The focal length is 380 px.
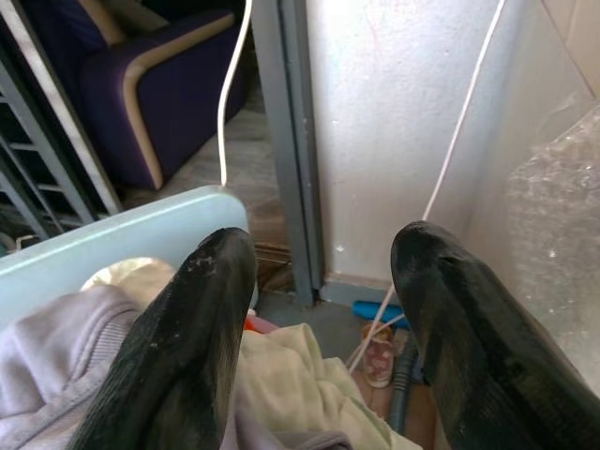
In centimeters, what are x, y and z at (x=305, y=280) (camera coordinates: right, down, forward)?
(0.7, 14.3, 93.4)

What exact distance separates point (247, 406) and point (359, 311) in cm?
81.8

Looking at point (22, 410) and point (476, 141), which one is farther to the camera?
point (476, 141)

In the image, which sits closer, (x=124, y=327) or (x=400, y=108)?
(x=124, y=327)

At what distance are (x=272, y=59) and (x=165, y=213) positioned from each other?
14.49 inches

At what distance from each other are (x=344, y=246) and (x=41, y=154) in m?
0.811

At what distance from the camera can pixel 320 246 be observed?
0.906m

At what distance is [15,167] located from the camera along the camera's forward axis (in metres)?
1.012

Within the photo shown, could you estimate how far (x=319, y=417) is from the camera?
19.1 centimetres

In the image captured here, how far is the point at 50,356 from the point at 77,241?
6.49 inches

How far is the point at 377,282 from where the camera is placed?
37.31 inches

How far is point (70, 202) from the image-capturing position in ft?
3.459

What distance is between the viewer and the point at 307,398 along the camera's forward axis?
196 mm

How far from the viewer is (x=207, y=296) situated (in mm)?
68

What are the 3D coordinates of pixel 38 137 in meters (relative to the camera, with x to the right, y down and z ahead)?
(-0.662, -0.213, 0.954)

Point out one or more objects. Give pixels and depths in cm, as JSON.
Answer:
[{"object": "cream cloth", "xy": [292, 384], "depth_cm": 19.7}]

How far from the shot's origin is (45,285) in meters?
0.346

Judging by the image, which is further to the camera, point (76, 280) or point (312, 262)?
point (312, 262)
